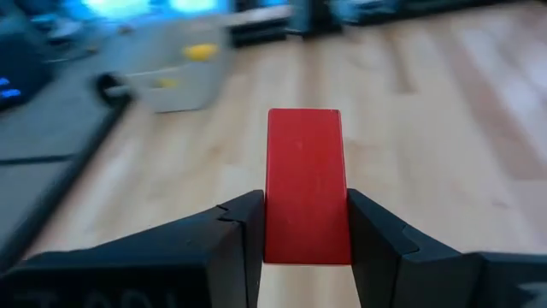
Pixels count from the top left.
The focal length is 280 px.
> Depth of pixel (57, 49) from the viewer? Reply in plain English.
Maybe 126.4 inches.
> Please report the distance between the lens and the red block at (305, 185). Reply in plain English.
Approximately 3.9 inches.
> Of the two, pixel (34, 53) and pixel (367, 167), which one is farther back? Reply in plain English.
I'd go with pixel (34, 53).
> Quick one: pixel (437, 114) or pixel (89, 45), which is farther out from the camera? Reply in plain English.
It would be pixel (89, 45).
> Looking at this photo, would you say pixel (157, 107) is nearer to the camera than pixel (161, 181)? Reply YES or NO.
NO
